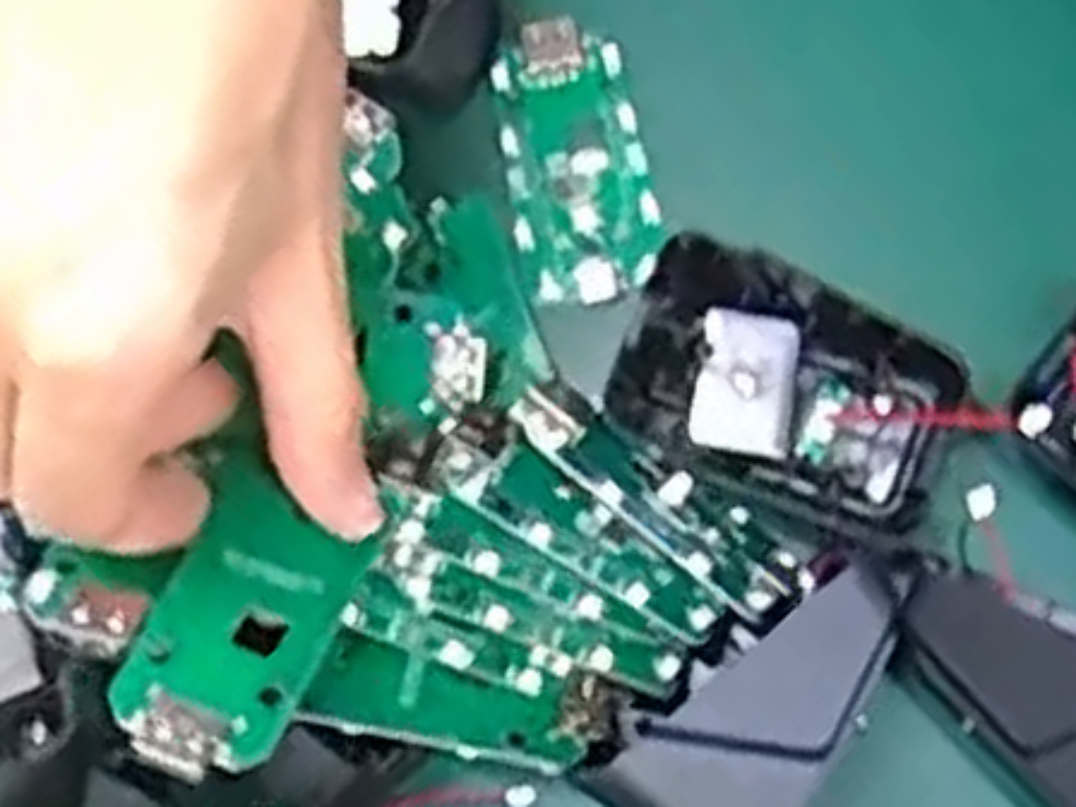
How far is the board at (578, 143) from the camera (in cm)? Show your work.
Endpoints: (535, 20), (606, 302)
Real size ≈ 6.4 cm
Size in pixels = sqrt((606 - 535)^2 + (302 - 20)^2) = 291 px
Focal length ≈ 1750 px
Distance from the camera = focal length * real size / size in pixels = 1750 * 6.4 / 291 = 38.5 cm
